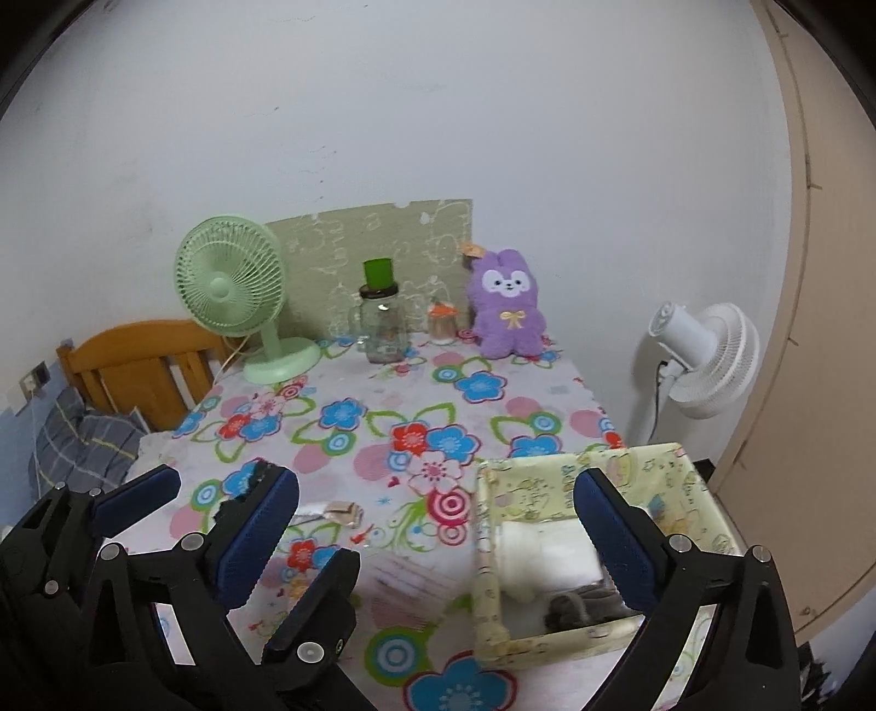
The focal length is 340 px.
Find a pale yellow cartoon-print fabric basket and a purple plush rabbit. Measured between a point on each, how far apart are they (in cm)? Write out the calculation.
Pale yellow cartoon-print fabric basket: at (553, 482), depth ≈ 26.2 cm
Purple plush rabbit: at (509, 304), depth ≈ 58.6 cm
Difference across the image ≈ 21.9 cm
Depth difference = 58.6 - 26.2 = 32.4 cm
Distance = √(difference across the image² + depth difference²) = √(21.9² + 32.4²) = 39.1 cm
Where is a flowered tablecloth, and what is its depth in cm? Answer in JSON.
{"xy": [384, 405], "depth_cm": 50.3}
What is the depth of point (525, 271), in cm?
61.8
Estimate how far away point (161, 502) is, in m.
0.115
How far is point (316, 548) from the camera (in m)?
0.293
